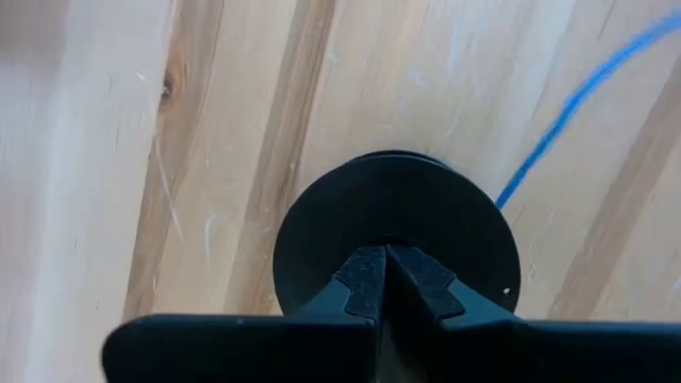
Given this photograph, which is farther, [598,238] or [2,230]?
[2,230]

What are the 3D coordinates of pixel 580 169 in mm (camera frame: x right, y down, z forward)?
(78, -8, 113)

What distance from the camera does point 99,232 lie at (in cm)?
13.8

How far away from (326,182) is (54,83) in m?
0.115

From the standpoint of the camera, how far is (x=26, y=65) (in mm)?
132

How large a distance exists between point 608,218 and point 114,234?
18.2 centimetres

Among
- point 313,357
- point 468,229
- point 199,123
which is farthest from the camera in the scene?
point 199,123

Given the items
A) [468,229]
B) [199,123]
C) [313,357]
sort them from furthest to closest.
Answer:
[199,123], [468,229], [313,357]

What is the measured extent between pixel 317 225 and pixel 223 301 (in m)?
0.056

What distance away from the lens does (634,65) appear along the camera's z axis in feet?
0.349

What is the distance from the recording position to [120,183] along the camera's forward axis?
0.439 ft

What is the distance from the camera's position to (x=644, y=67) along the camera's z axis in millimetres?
106

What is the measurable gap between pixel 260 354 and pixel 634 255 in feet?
0.435

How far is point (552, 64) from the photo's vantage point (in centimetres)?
10.9

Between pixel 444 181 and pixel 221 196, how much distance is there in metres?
0.081

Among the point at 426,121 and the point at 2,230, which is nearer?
the point at 426,121

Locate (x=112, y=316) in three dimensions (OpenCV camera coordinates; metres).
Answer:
(-0.097, 0.051, 0.143)

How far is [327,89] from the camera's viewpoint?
11.9cm

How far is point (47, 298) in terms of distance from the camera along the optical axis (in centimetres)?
14.6

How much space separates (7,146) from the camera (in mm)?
138

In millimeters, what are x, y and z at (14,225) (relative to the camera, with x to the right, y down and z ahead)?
(-138, 13, 142)

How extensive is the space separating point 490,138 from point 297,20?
0.252 feet
